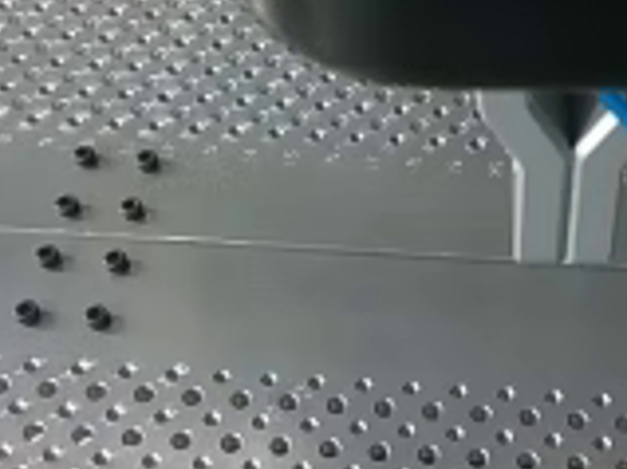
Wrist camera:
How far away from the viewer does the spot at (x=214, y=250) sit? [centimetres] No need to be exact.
I'd estimate 56 centimetres.
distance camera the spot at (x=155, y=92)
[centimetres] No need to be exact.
The camera is 62 centimetres from the spot at (x=155, y=92).
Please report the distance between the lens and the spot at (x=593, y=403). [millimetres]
The spot at (x=593, y=403) sits about 490 millimetres away.
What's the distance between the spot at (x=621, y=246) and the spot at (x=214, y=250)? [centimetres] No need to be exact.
~19 centimetres
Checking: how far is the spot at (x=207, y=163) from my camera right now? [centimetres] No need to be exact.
59 centimetres.
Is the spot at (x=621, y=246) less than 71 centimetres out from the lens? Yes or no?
Yes.
